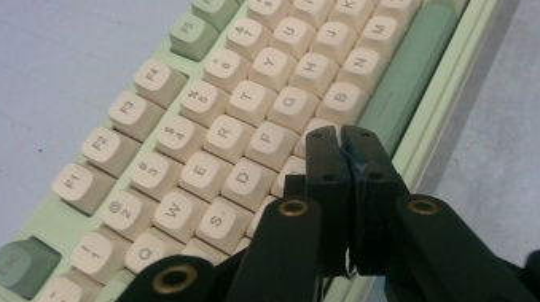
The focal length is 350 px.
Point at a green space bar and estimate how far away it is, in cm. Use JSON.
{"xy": [394, 102], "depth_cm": 13.6}
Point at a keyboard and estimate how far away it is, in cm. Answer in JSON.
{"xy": [279, 62], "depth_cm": 15.2}
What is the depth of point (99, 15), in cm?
24.3
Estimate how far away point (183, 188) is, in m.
0.14
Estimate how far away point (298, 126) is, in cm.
14.3
